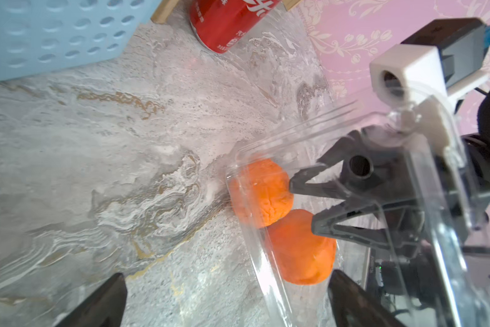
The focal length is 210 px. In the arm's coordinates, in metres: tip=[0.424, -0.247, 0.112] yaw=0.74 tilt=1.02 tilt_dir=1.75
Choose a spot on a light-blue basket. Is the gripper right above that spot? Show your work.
Light-blue basket: pixel (13, 27)
Going straight down, the gripper lands at: (146, 264)
Gap right in the image ≈ -0.097 m
Gap up in the image ≈ 0.104 m
Image right, in the arm's axes = (cos(yaw), sin(yaw)) = (cos(0.74), sin(0.74)) = (0.738, 0.674)
Image up, in the arm's axes = (-sin(yaw), cos(yaw)) = (-0.674, 0.738)
Move = gap right × image right + gap up × image up = -0.097 × (0.738, 0.674) + 0.104 × (-0.674, 0.738) = (-0.142, 0.011) m
New position = tip + move = (0.424, -0.247) + (-0.142, 0.011) = (0.282, -0.236) m
Length of the move = √((-0.142)² + 0.011²) = 0.142 m
Lined up (within 0.02 m)? 0.142 ≥ 0.02, so no
